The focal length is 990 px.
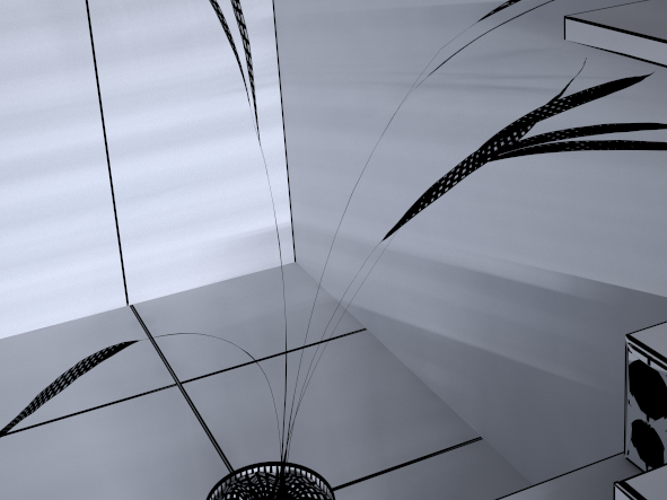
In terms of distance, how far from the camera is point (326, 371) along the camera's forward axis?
290 cm

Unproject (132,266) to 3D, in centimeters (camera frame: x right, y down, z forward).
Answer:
(-66, 6, 326)

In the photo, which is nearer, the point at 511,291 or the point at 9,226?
the point at 511,291

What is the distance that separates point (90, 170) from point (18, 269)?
379 mm

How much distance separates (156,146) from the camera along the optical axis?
3.14 metres

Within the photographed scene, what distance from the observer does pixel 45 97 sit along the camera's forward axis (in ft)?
9.59

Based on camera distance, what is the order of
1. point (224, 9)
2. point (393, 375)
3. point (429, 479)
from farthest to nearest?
point (224, 9) → point (393, 375) → point (429, 479)

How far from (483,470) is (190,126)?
138cm

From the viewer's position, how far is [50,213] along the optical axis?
10.1 ft

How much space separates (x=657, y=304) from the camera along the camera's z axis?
1.87 meters

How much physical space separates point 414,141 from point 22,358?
4.59ft

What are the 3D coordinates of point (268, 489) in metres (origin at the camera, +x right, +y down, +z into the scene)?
(-0.11, 0.40, 1.78)

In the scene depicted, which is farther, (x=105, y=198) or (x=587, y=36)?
(x=105, y=198)

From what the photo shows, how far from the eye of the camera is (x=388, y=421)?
2.68 meters

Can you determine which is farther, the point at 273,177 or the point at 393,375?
the point at 273,177

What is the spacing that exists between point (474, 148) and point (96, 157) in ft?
4.35

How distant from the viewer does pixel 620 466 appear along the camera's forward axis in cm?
177

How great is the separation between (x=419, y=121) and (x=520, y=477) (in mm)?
858

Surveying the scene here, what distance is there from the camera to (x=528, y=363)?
231 cm

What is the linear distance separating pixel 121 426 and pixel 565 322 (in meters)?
1.23

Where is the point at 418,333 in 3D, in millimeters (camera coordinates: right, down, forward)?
(224, 217, 2786)

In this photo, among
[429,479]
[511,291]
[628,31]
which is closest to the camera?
[628,31]

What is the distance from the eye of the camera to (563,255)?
208 cm
